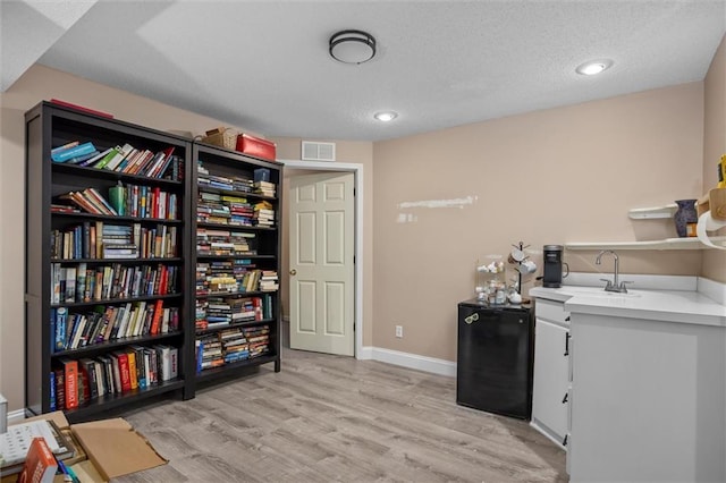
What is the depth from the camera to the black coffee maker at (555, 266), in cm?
298.4
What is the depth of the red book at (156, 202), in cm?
302.1
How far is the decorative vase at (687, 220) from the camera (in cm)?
256.4
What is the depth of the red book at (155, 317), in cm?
306.2
